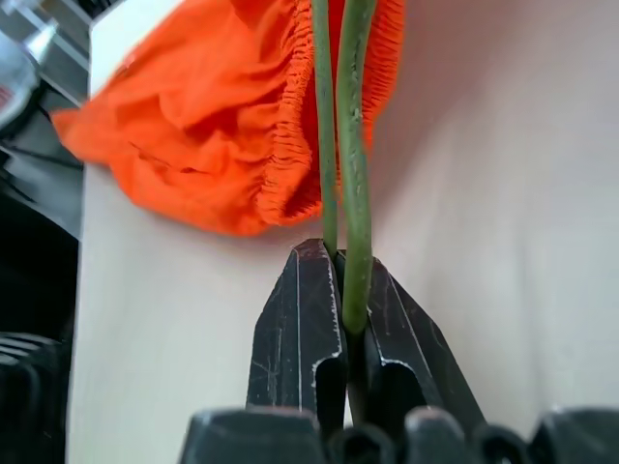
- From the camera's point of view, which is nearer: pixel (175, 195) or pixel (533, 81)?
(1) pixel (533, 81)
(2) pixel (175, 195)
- 1
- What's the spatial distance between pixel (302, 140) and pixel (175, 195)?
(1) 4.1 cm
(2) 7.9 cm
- 2
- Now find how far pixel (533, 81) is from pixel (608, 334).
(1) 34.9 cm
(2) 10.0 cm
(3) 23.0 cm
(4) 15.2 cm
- 2
